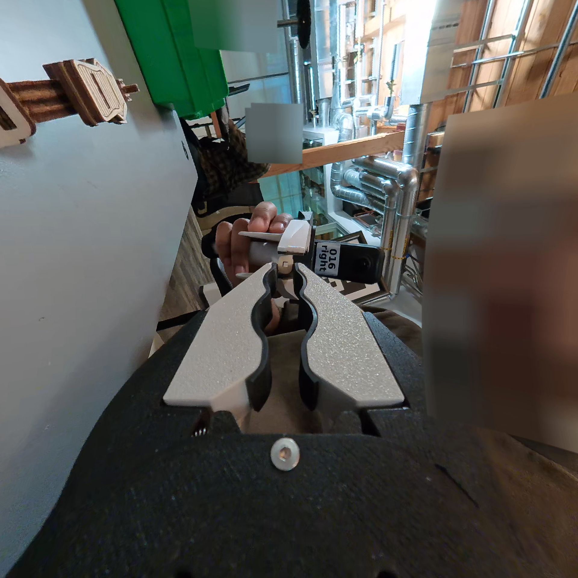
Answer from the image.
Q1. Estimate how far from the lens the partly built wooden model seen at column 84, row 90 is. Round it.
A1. It's about 7 cm away.

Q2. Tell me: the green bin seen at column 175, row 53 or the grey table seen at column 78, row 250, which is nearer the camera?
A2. Looks like the grey table.

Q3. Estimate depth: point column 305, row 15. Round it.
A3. 239 cm or so.

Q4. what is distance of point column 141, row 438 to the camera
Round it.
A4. It's roughly 6 cm from the lens.

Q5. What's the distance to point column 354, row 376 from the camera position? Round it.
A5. 7 cm from the camera.

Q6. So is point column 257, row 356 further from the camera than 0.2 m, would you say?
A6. no

